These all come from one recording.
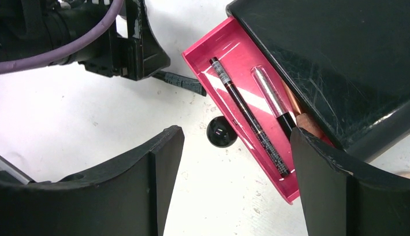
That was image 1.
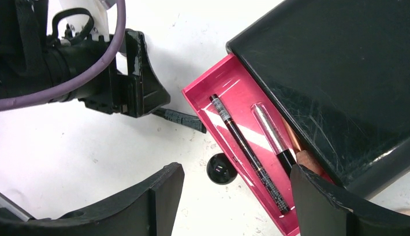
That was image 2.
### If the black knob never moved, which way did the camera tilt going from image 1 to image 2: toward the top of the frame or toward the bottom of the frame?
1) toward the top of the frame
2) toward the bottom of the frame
1

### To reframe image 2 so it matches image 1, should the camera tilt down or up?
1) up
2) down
2

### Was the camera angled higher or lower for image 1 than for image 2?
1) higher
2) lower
2

